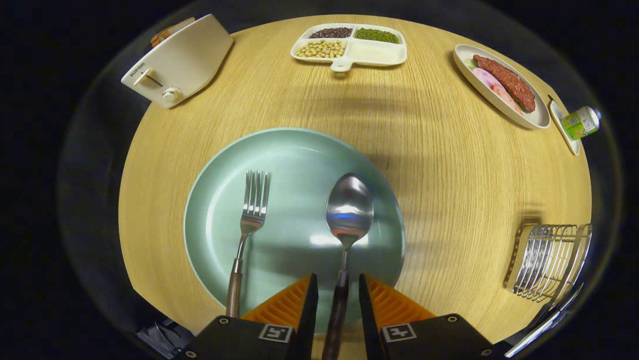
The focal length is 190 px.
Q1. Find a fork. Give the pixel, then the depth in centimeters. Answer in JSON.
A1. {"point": [245, 234], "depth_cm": 16.7}

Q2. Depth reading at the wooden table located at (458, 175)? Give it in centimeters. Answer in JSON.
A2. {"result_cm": 16.1}

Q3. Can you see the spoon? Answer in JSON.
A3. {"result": true}

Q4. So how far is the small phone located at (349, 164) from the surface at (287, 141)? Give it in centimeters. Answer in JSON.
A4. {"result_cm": null}

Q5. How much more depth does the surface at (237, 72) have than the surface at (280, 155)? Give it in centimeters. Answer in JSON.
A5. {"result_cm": 6.5}

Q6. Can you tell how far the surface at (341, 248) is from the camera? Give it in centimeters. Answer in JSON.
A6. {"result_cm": 15.8}

